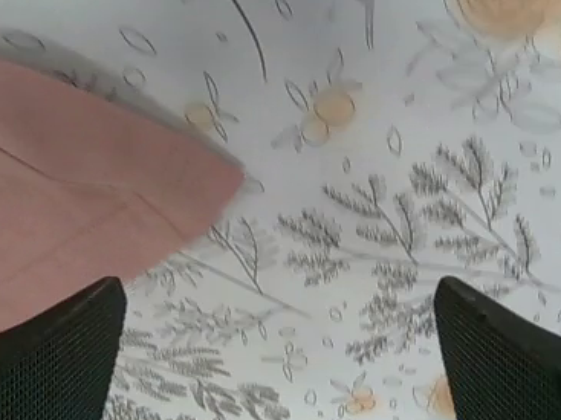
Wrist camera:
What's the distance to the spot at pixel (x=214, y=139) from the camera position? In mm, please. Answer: Its depth is about 192 mm.
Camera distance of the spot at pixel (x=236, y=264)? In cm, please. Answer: I'd say 22.0 cm.
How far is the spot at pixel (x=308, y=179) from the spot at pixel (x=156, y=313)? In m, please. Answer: Somewhere around 0.080 m.
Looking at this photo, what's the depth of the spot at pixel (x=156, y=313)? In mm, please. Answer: Looks like 229 mm.
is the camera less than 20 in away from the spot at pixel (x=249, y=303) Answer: yep
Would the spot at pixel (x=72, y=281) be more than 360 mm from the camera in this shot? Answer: nope
